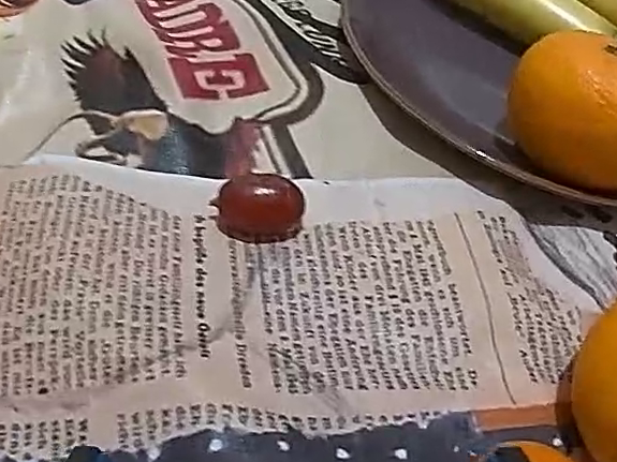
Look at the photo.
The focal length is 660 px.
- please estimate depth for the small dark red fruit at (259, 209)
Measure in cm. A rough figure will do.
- Roughly 21cm from the viewpoint.
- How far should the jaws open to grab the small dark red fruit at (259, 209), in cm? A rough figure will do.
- 3cm or so.
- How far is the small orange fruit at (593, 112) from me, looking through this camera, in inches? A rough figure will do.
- About 8in from the camera.
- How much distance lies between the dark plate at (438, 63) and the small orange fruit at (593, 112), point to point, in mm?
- I get 93mm.
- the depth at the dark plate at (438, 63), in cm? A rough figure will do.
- 28cm from the camera.
